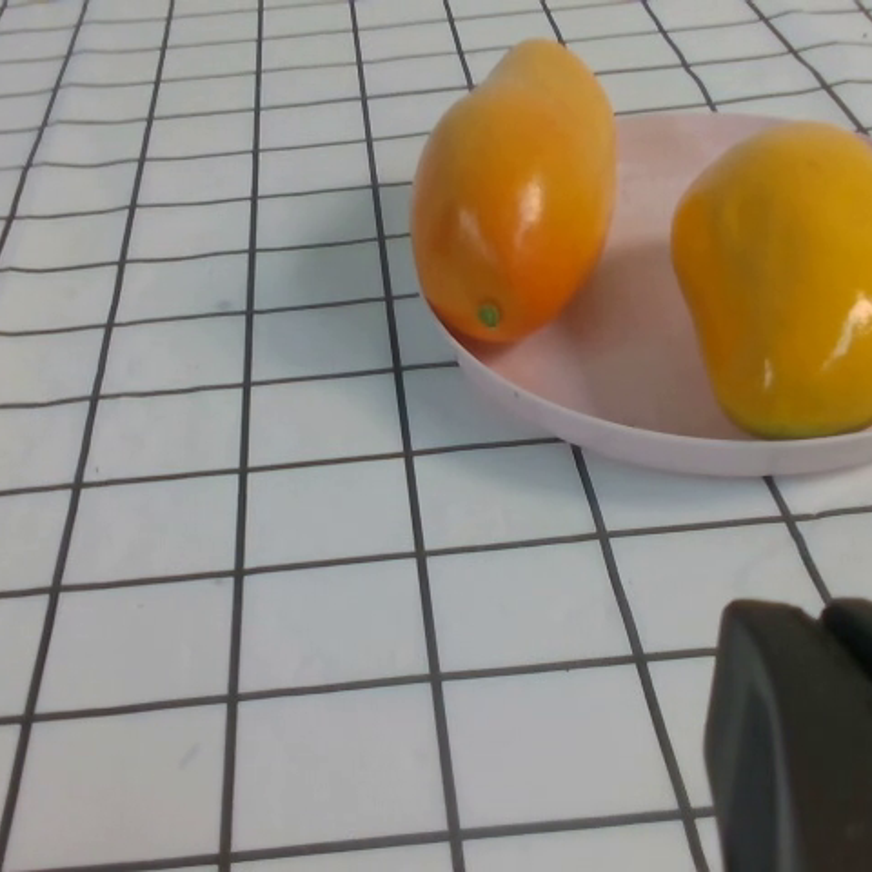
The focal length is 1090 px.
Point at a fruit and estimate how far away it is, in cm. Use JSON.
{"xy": [515, 189], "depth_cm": 30.7}
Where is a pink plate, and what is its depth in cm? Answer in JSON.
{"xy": [611, 376], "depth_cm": 33.4}
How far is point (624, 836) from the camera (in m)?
0.228
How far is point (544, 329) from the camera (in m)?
0.354
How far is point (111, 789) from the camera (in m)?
0.246
